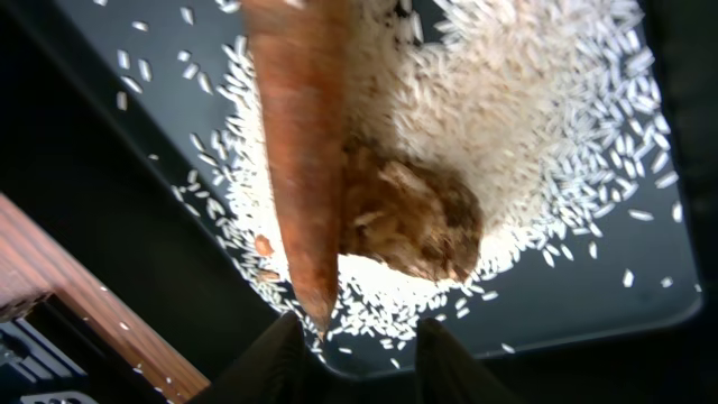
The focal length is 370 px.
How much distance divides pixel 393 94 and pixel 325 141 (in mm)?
29

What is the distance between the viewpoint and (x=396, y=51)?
10.5cm

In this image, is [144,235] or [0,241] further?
[0,241]

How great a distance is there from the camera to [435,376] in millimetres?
75

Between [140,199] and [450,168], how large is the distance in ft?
0.397

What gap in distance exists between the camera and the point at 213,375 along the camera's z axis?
0.488ft

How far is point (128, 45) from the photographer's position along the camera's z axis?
123 mm

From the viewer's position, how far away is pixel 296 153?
9.8 centimetres

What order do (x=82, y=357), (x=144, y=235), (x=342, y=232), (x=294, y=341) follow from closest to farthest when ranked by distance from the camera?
(x=294, y=341), (x=342, y=232), (x=144, y=235), (x=82, y=357)

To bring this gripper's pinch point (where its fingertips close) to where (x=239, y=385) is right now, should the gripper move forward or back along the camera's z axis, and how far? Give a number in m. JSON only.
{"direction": "back", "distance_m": 0.036}

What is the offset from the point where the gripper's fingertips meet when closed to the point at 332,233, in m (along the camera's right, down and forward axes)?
(-0.008, -0.024, 0.017)

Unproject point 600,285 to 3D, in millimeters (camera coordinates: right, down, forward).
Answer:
(89, 30, 134)

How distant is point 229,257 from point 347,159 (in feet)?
0.277

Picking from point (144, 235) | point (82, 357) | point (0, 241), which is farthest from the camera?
point (82, 357)

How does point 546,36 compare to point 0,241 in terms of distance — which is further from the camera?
point 0,241

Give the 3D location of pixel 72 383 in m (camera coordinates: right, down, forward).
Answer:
(-0.172, 0.107, 0.215)

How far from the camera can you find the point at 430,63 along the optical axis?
106 mm

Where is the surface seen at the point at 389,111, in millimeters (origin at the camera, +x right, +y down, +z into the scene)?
(9, -29, 115)

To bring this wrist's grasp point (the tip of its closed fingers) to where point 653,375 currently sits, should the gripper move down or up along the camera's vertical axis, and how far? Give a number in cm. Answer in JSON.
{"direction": "down", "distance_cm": 3.0}

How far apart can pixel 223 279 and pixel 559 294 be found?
14.3 centimetres

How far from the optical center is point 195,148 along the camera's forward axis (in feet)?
0.457

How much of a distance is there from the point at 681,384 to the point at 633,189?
75 mm

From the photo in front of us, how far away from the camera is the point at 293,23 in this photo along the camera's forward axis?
0.083 m

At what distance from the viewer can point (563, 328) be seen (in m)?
0.150

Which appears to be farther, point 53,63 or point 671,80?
point 53,63

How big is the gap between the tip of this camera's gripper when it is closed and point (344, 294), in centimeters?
7.0

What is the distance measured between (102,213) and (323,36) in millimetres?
105
